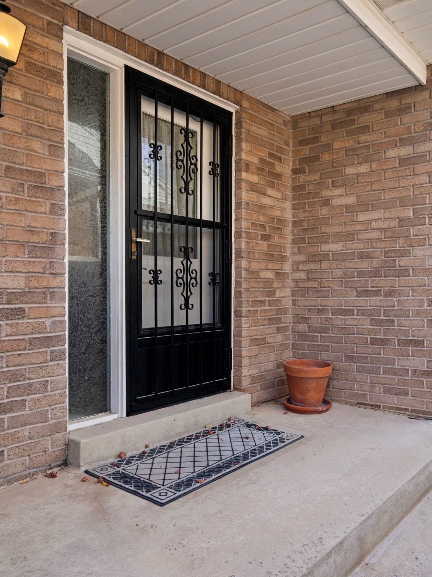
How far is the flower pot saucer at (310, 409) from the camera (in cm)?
346.5
